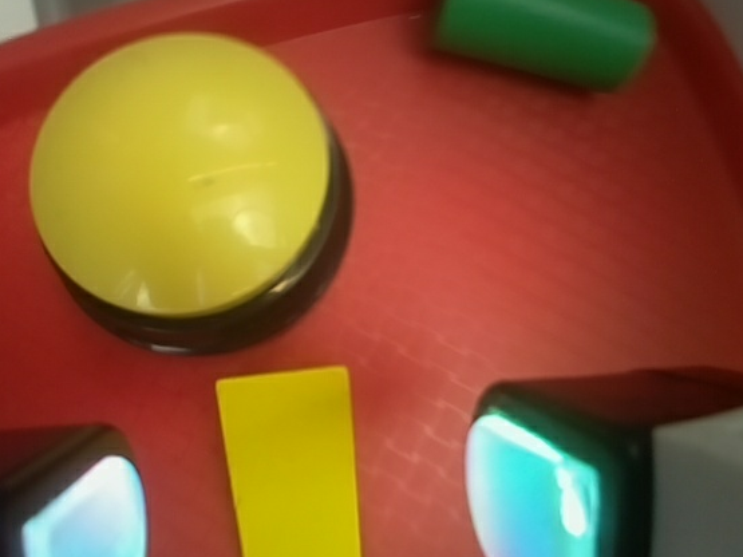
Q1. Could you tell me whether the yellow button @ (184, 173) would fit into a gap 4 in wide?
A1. yes

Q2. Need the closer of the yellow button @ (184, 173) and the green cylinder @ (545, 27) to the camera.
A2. the yellow button

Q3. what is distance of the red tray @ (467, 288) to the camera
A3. 13.0 cm

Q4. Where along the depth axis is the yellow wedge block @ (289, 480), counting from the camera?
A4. 10.3 cm

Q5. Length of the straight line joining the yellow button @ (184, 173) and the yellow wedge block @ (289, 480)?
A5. 7.5 cm

